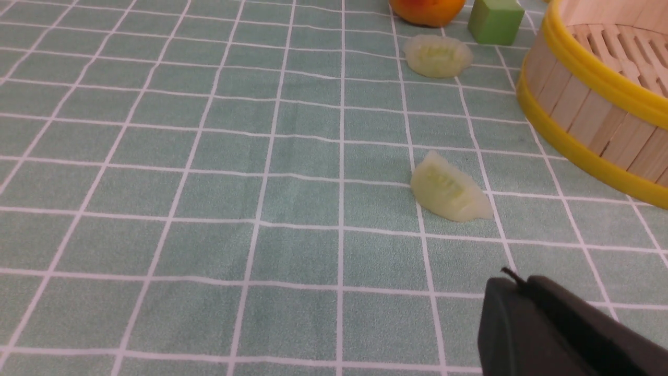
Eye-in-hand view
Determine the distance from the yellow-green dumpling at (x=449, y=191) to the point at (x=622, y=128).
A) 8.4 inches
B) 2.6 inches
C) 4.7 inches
C)
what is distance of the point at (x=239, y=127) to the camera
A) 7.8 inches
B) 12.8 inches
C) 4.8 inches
B)
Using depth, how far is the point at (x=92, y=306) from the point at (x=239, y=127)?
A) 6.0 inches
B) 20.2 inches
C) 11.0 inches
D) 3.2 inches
A)
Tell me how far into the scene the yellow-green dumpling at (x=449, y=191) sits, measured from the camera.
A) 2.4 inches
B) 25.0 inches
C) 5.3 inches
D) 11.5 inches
D)
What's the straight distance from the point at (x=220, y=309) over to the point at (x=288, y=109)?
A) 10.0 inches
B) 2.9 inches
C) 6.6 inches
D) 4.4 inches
C)
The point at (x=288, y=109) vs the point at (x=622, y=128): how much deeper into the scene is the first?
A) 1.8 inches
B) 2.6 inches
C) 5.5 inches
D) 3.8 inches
A)
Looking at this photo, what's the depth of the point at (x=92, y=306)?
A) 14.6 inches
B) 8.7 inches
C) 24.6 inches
B)
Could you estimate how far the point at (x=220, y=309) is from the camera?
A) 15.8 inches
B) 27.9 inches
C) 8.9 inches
C)
